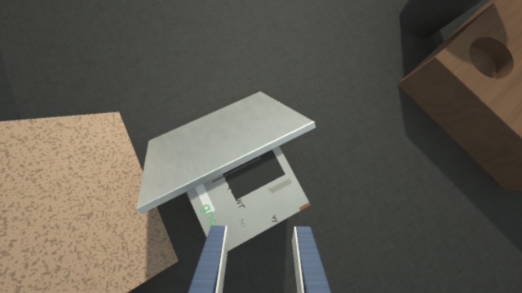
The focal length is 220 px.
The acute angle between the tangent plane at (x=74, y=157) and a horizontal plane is 38 degrees.
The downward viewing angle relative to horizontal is 77 degrees.
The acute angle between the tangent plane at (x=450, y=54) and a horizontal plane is 0 degrees.
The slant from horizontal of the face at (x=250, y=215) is 0 degrees.
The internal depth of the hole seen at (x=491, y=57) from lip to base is 1.4 centimetres.
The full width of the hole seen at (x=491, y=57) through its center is 4.2 centimetres.
